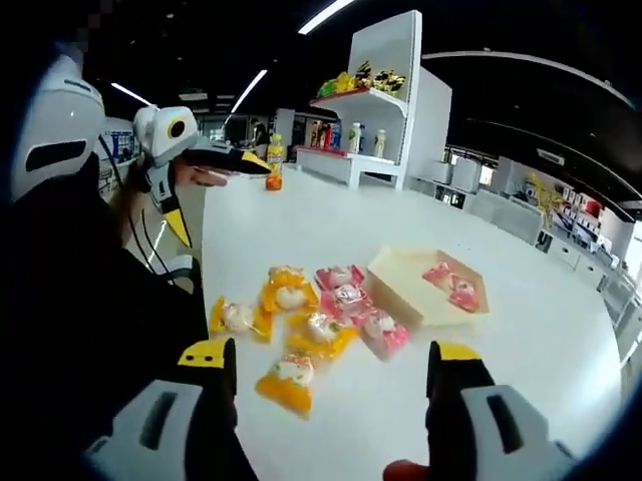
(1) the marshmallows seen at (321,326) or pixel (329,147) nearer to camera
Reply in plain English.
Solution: It looks like the marshmallows seen at (321,326) is nearer.
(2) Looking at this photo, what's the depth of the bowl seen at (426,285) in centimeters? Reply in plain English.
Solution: The camera is 31.8 centimetres from the bowl seen at (426,285).
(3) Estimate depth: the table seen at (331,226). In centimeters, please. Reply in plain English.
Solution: The camera is 50.5 centimetres from the table seen at (331,226).
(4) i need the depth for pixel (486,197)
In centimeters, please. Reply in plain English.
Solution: Maybe 91.9 centimetres.
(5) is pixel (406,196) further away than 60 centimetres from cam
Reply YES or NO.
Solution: YES
